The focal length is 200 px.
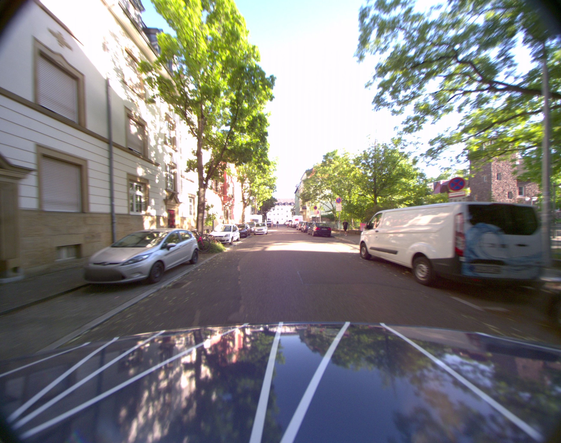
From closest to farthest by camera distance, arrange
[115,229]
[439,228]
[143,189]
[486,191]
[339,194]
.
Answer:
[439,228] → [115,229] → [143,189] → [339,194] → [486,191]

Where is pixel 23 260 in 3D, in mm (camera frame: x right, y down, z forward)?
(-7104, 1005, 5430)

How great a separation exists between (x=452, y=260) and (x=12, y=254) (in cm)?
1065

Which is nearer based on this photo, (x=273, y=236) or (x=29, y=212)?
(x=29, y=212)

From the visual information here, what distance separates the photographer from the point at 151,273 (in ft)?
17.2

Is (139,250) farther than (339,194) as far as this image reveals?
No

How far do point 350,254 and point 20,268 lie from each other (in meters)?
11.4

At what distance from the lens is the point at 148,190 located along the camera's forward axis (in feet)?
35.8

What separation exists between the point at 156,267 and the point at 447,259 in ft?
23.6

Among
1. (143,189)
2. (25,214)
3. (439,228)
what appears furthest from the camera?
(143,189)

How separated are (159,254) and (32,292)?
2.89m

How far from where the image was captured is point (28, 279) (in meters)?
5.53

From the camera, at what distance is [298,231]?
27891mm

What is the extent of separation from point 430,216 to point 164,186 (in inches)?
533

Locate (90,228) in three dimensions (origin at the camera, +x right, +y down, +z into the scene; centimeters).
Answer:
(-716, 16, 737)

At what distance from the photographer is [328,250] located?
11241 mm

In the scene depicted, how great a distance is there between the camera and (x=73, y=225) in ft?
22.2

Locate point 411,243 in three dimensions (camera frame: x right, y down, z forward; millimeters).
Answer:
(3395, 505, 5129)

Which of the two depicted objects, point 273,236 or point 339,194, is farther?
point 339,194

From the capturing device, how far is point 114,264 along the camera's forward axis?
4811 millimetres

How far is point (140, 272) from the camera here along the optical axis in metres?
4.94

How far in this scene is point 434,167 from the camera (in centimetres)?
1144

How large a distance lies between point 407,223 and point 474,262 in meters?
1.86
